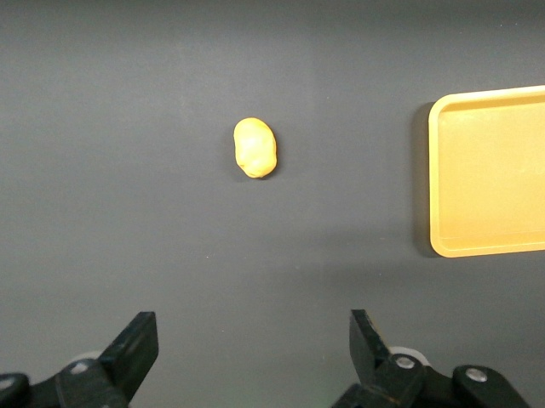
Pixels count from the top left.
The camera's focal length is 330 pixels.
Query: I need to center on the lumpy yellow potato. Shift left or right?
Result: left
Query: How much does the wrist need to advance for the fingertips to be even with the lumpy yellow potato?
Result: 35 centimeters
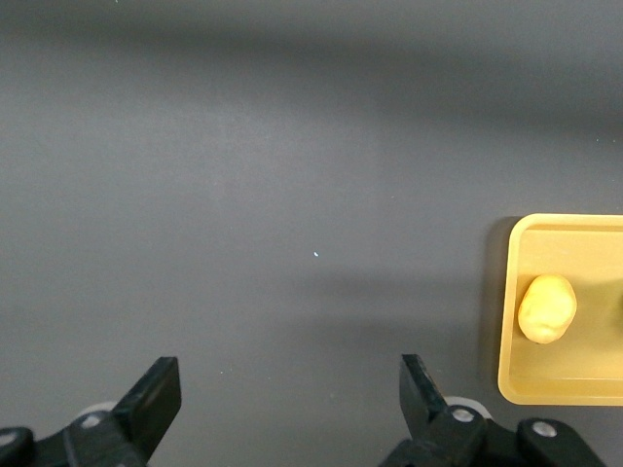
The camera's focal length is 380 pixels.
Query: I need to center on the lumpy yellow potato. Shift left or right?
Result: right
Query: How much does the wrist need to advance for the fingertips to be even with the lumpy yellow potato?
Result: 31 centimeters
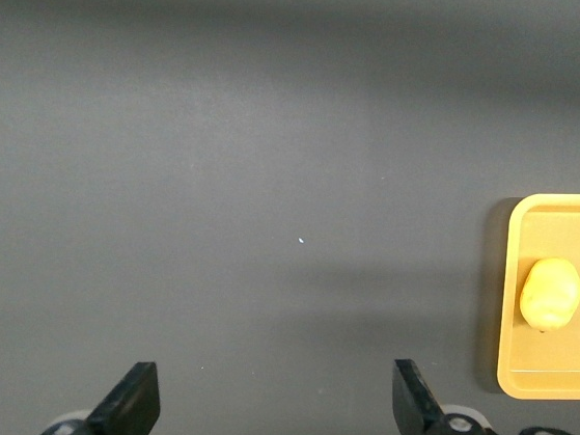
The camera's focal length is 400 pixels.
Query: I need to center on the lumpy yellow potato. Shift left or right?
Result: right
Query: How much does the wrist need to advance for the fingertips to be even with the lumpy yellow potato?
Result: 31 centimeters
